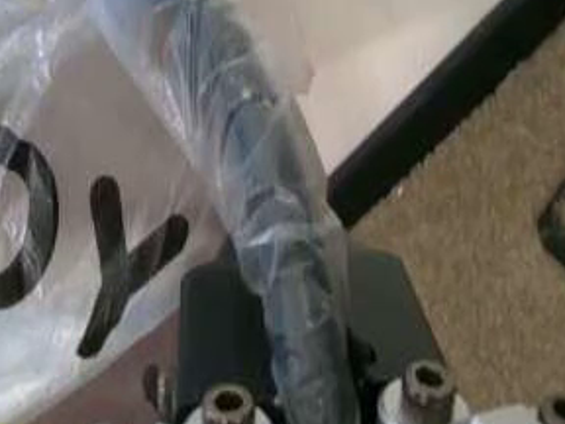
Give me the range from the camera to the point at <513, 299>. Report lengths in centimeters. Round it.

45

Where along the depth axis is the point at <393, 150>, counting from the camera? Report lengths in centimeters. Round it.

51

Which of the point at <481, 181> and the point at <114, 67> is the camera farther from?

point at <481, 181>

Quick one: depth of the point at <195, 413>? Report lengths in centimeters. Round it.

9

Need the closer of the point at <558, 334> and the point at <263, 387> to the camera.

point at <263, 387>

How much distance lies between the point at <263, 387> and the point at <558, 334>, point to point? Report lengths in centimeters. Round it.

38

